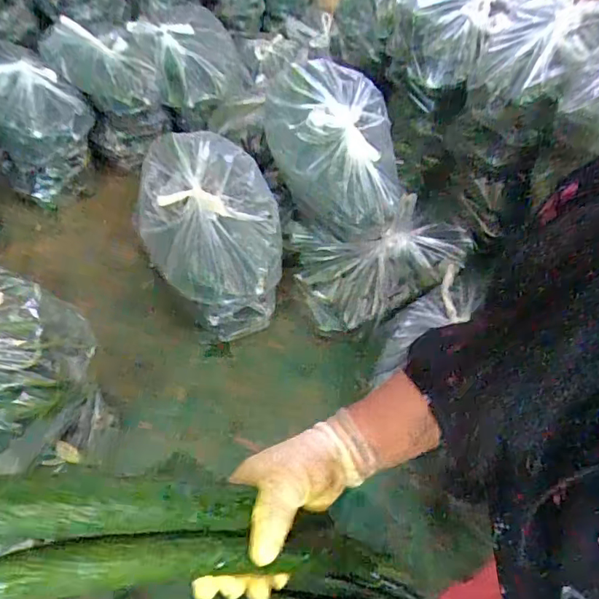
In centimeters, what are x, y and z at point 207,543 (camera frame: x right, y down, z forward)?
(-6.6, 17.6, 36.5)

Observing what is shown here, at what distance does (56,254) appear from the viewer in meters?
1.059

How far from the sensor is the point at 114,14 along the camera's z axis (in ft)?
3.660

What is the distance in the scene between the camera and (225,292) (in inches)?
30.88

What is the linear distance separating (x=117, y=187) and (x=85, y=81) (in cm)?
21.9

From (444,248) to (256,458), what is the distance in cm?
66.5

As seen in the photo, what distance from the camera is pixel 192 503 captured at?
36.3 centimetres

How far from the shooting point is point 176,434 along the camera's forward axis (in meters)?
0.818

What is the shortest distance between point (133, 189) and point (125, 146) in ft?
0.312

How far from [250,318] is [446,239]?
40.4cm

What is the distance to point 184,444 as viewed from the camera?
2.665ft

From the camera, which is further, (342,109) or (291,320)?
(291,320)

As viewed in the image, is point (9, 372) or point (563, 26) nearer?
point (9, 372)

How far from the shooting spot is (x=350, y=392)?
0.847 meters

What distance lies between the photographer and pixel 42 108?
942 mm

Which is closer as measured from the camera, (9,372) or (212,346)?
(9,372)

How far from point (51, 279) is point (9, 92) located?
0.361 metres

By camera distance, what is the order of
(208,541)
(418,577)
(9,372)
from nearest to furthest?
(208,541) < (9,372) < (418,577)

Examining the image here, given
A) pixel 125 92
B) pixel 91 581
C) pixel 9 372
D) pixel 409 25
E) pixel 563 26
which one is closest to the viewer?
pixel 91 581

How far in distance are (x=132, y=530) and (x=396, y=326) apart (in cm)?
58.7

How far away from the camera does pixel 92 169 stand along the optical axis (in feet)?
3.554

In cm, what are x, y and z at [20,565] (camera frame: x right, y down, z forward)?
(-17.3, 16.5, 31.4)

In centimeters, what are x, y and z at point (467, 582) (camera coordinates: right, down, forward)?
(22.9, 38.6, 69.1)
